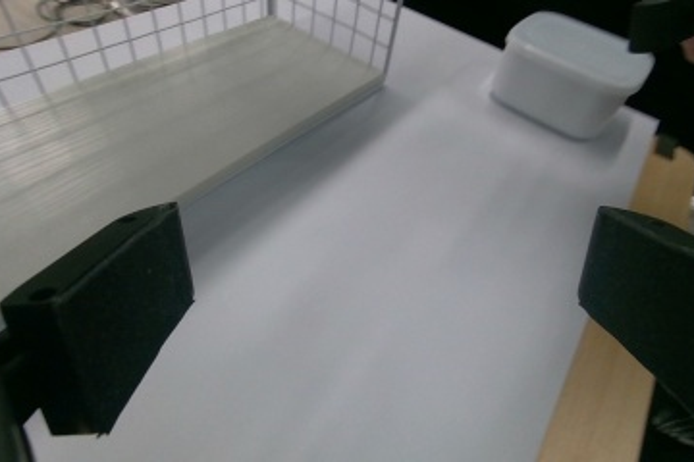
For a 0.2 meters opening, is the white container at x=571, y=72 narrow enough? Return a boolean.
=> True
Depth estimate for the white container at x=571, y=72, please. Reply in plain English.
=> The camera sees the white container at x=571, y=72 at a depth of 0.366 meters.
